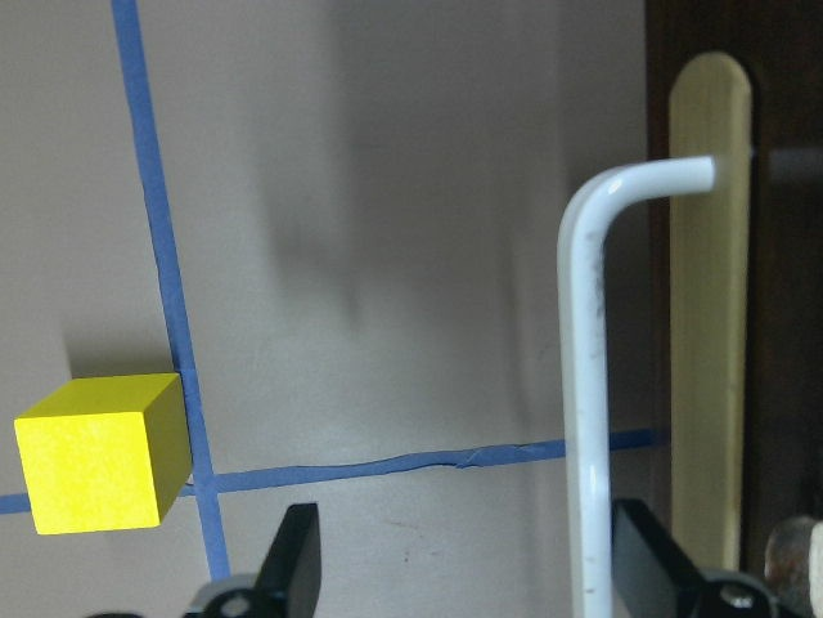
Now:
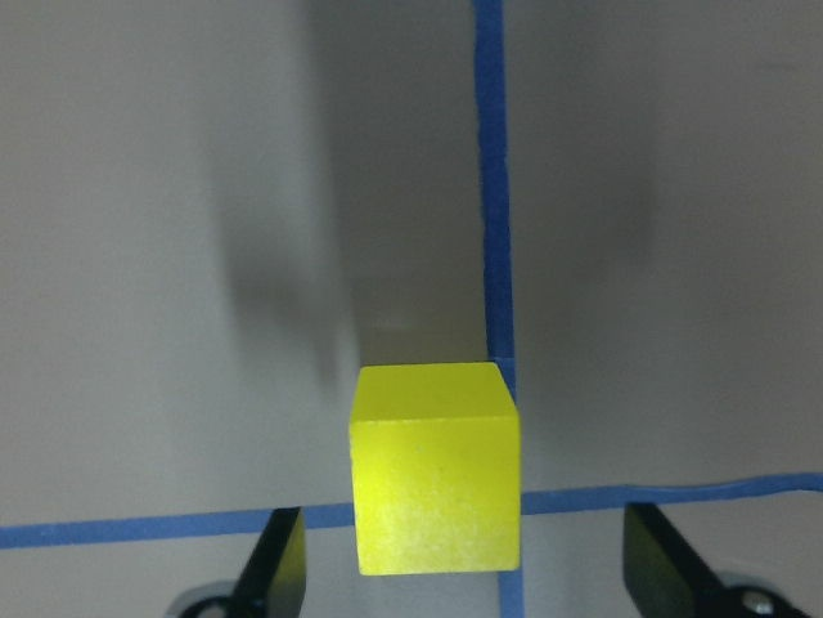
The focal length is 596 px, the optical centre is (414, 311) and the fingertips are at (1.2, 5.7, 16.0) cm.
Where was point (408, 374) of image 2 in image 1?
[100, 384]
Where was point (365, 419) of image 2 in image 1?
[29, 417]
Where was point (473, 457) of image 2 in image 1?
[112, 442]
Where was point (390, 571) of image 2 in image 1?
[62, 530]
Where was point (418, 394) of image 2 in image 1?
[89, 398]
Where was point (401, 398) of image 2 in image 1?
[74, 401]
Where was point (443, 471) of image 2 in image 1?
[91, 453]
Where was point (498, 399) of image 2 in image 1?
[144, 399]
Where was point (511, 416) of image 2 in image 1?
[138, 411]
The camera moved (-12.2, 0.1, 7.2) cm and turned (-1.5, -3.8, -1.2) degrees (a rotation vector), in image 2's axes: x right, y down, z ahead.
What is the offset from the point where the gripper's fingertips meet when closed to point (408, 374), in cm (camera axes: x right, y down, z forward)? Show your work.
Match in image 1: (100, 384)
Lens distortion: small
Without the rotation = (100, 384) rotated by (1.5, 3.8, 1.2) degrees = (148, 360)
Disparity in x = 148 - 408 = -260 px
Pixels from centre = 148 - 414 = -266 px
Depth = (focal length * move right - pixels from centre * move ahead) / disparity = (596 * (-12.2) - (-266) * 7.2) / (-260) = (-7271.2 - (-1915.2)) / (-260) = -5356 / (-260) = 20.6 cm
Right of the camera = (x - centre x) * depth / focal length = (408 - 414) * 20.6 / 596 = -0.2 cm
Down from the camera = (y - centre y) * depth / focal length = (374 - 311) * 20.6 / 596 = 2.2 cm
Offset = (right, down, depth) - fingertips = (-0.2, 2.2, 20.6) - (1.2, 5.7, 16.0) = (-1.4, -3.5, 4.6) cm
Between the fingers? no
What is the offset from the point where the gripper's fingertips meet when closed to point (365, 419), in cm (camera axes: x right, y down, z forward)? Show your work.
Match in image 1: (29, 417)
Lens distortion: small
Without the rotation = (29, 417) rotated by (1.5, 3.8, 1.2) degrees = (82, 390)
Disparity in x = 82 - 365 = -283 px
Pixels from centre = 82 - 414 = -332 px
Depth = (focal length * move right - pixels from centre * move ahead) / disparity = (596 * (-12.2) - (-332) * 7.2) / (-283) = (-7271.2 - (-2390.4)) / (-283) = -4880.8 / (-283) = 17.2 cm
Right of the camera = (x - centre x) * depth / focal length = (365 - 414) * 17.2 / 596 = -1.4 cm
Down from the camera = (y - centre y) * depth / focal length = (419 - 311) * 17.2 / 596 = 3.1 cm
Offset = (right, down, depth) - fingertips = (-1.4, 3.1, 17.2) - (1.2, 5.7, 16.0) = (-2.6, -2.6, 1.2) cm
Between the fingers? no
